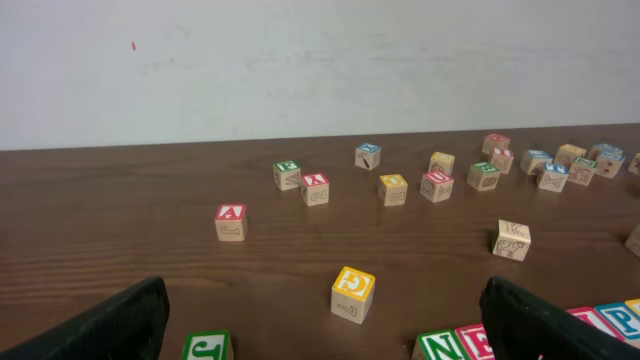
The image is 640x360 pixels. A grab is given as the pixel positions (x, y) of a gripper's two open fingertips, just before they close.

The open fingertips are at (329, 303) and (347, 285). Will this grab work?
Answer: No

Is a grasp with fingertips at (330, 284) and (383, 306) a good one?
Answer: Yes

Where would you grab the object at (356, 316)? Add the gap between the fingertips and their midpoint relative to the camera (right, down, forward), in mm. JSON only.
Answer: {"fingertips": [[326, 291], [381, 313]], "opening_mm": 53, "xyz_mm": [27, 108, 289]}

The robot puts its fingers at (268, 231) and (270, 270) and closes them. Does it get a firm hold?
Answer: No

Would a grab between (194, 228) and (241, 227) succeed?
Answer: No

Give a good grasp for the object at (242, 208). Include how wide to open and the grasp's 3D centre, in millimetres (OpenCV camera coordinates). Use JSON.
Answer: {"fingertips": [[210, 229], [257, 228]], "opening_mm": 54, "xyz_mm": [-101, 56, 375]}

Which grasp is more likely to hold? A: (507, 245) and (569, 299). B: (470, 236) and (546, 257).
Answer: B

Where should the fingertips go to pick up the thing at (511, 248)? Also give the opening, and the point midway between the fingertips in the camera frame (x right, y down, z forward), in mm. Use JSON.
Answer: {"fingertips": [[482, 226], [537, 271]], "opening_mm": 75, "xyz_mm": [203, 73, 353]}

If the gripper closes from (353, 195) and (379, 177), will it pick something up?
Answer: No

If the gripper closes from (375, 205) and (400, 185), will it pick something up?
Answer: Yes

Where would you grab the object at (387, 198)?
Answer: [[372, 197], [408, 193]]

